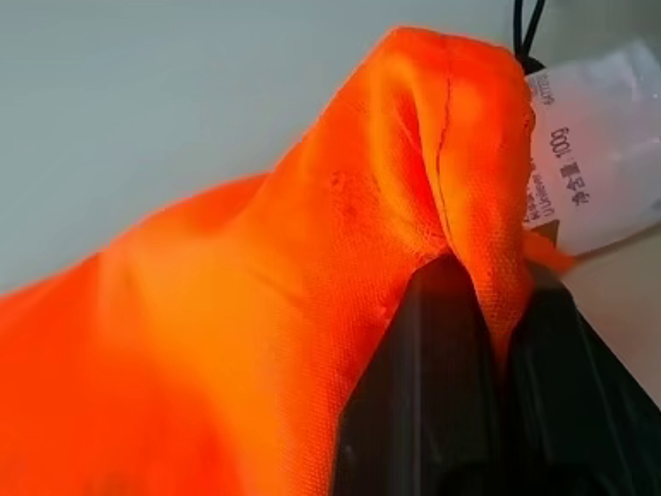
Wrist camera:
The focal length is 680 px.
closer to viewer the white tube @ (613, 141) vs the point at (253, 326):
The point at (253, 326)
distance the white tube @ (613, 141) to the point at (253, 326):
8.0 cm
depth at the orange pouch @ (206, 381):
12.1 cm
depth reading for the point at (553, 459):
6.0 cm
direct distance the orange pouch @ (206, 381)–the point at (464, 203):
6.0 cm
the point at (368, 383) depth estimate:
7.0 cm
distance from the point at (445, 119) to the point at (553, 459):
4.7 cm
